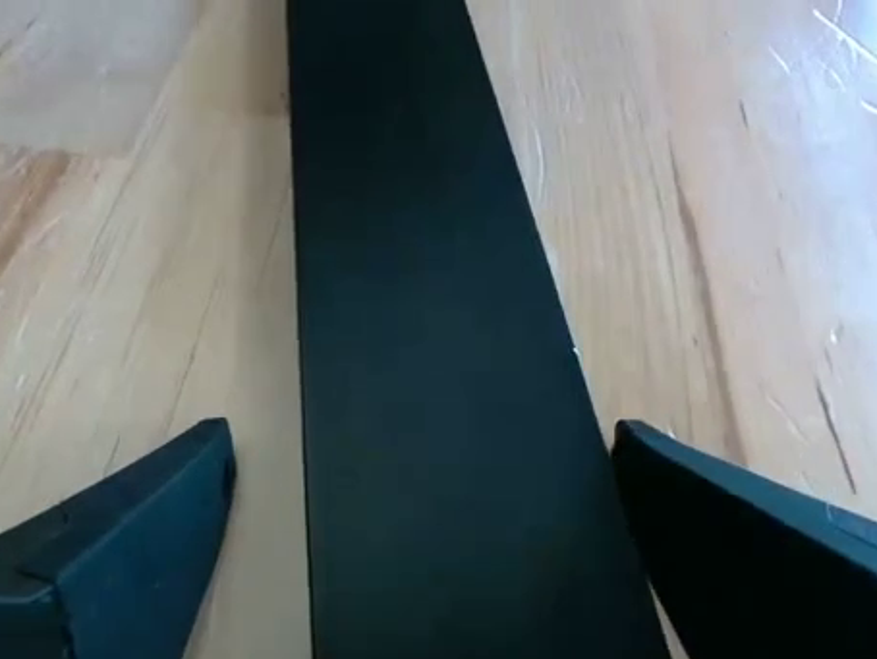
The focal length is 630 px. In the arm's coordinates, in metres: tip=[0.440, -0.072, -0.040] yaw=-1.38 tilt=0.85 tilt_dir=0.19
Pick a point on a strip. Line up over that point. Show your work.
Strip: at (424, 348)
Where the gripper would land: (430, 454)
Offset right in the picture ~ -0.001 m
Offset up in the picture ~ 0.015 m
Picture right, in the arm's axes = (cos(yaw), sin(yaw)) = (cos(-1.38), sin(-1.38)) = (0.190, -0.982)
Picture up, in the arm's axes = (-sin(yaw), cos(yaw)) = (0.982, 0.190)
Move = offset right * picture right + offset up * picture up = -0.001 * (0.190, -0.982) + 0.015 * (0.982, 0.190) = (0.015, 0.004) m
New position = tip + move = (0.440, -0.072) + (0.015, 0.004) = (0.455, -0.068) m
Length of the move = sqrt(0.015**2 + 0.004**2) = 0.016 m
Lined up to begin with (within 0.02 m)? 0.016 < 0.02, so yes
